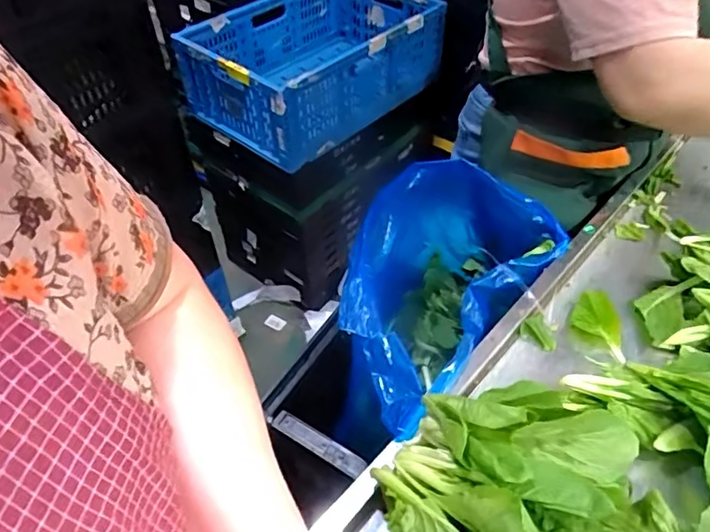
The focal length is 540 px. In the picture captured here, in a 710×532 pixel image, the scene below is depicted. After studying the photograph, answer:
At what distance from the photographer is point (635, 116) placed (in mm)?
574

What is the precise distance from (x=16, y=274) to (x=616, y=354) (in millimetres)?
614

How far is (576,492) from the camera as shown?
1.408 ft

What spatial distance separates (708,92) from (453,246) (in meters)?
0.444

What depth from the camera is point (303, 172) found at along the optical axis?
1.358 m

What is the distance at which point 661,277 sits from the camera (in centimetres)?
70.4

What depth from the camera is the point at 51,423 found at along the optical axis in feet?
0.679

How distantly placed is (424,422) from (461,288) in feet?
1.420

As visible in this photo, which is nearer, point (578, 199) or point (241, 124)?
point (578, 199)

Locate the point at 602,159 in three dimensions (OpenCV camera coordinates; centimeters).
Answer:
(35.2, -15.2, 76.8)

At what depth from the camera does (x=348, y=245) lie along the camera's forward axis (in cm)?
161.9

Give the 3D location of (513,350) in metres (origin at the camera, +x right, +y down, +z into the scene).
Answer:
(0.185, 0.099, 0.637)

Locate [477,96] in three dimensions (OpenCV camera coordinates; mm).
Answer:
(192, -266, 847)

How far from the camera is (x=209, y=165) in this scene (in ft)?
5.164

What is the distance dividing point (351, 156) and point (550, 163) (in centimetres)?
74.7

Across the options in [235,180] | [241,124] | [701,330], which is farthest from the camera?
[235,180]

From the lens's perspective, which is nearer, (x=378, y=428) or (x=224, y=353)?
(x=224, y=353)

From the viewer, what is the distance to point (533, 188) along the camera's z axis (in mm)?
806

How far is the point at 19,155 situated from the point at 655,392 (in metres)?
0.589

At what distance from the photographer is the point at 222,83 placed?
1.286 metres

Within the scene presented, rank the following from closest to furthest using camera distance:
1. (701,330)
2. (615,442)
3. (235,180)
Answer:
(615,442)
(701,330)
(235,180)

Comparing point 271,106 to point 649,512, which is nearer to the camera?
point 649,512

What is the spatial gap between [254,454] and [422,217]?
2.001 feet
